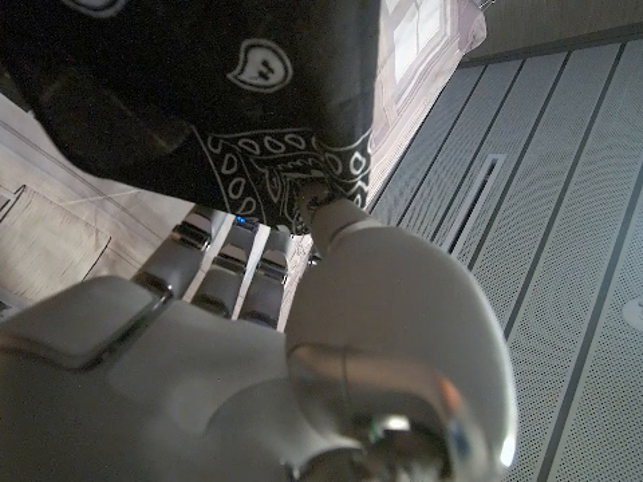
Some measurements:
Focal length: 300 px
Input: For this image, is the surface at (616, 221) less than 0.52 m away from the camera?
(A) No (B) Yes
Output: A
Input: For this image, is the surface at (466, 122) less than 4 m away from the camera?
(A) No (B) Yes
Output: B
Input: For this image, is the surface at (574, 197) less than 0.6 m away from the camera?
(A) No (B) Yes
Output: A
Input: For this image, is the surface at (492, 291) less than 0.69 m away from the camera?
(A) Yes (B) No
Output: B
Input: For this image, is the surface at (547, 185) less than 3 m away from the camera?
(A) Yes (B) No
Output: A
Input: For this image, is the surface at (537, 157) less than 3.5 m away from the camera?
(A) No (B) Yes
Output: B
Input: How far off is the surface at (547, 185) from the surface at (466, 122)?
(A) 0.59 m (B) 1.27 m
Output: A
